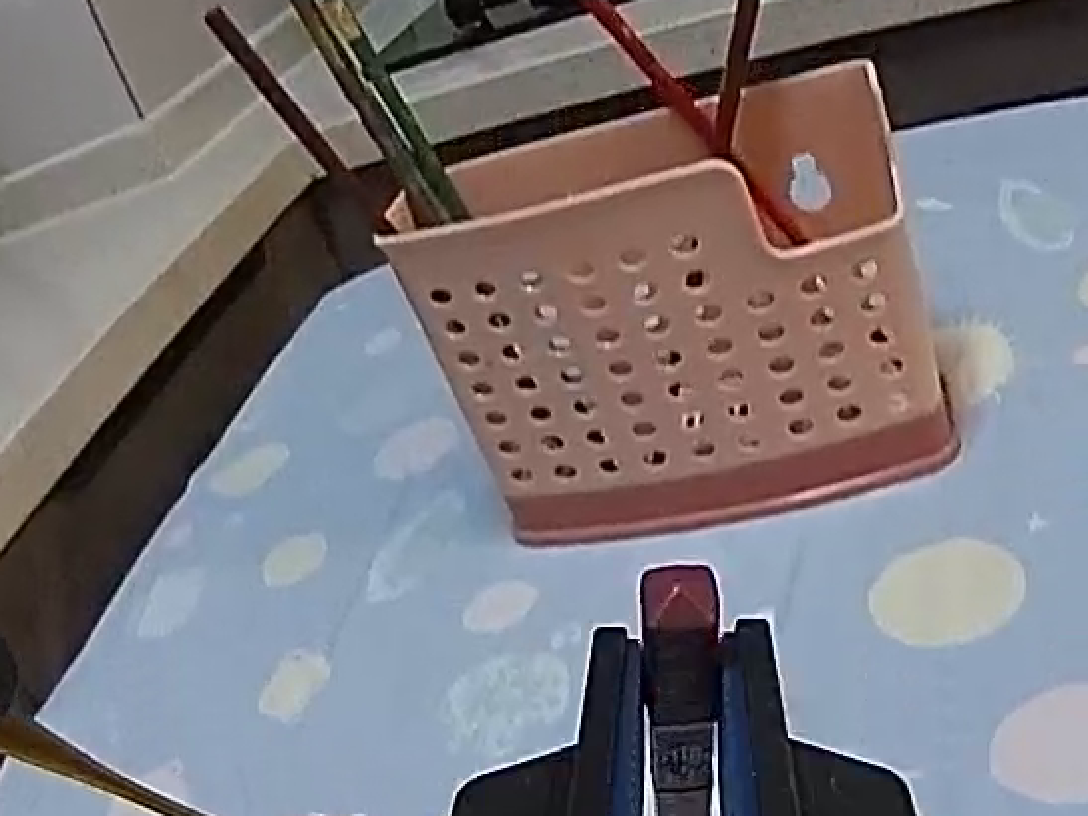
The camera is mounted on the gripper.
The real-world width of the pink perforated utensil holder near 649,369 is close to 7.1 inches.
In this image, the depth of the red chopstick near 593,0 is roughly 17.3 inches.
The distance from the camera to the pink perforated utensil holder near 649,369 is 17.6 inches.
